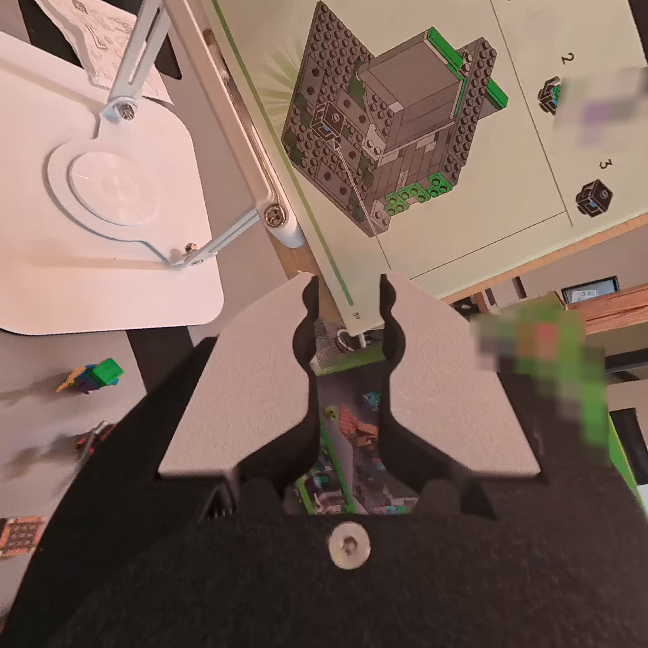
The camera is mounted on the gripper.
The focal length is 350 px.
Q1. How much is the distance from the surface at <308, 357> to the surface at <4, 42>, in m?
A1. 0.346 metres

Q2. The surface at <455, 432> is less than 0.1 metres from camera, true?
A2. yes

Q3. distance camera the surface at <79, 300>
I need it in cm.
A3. 25.4 centimetres

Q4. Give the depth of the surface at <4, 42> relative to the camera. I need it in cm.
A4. 25.7 centimetres

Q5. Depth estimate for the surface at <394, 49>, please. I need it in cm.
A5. 15.3 centimetres

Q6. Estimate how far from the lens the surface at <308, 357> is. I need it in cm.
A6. 10.5 centimetres

